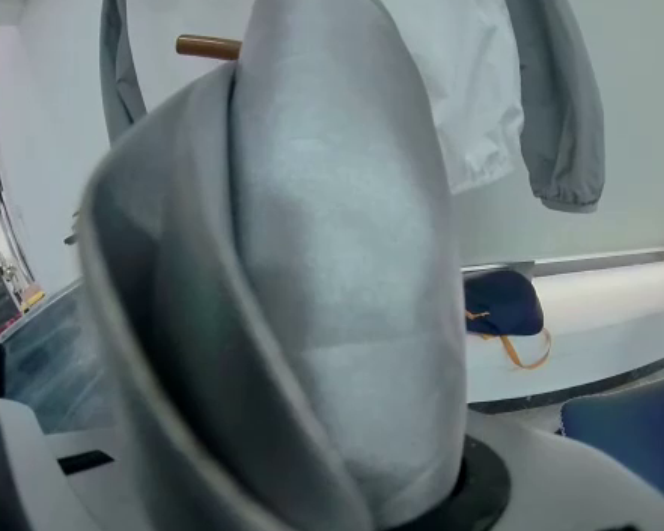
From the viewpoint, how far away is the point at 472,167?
180 millimetres

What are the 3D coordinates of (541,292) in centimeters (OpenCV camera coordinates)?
(65.1, 7.6, 55.2)

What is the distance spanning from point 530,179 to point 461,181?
11.7 cm

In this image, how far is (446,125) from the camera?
6.63 inches

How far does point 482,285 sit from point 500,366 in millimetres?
224

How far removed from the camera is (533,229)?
1.691 ft

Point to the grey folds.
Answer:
(339,271)

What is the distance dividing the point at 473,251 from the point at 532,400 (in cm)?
54.4

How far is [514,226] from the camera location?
0.521 meters

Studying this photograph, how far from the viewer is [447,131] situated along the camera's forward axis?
170mm

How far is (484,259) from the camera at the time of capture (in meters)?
0.582

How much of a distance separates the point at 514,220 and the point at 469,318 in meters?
0.300

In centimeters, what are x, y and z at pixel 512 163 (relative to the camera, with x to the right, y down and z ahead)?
(17.9, -10.5, 18.1)

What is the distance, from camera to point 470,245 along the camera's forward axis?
0.568 metres

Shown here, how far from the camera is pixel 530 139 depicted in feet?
0.609
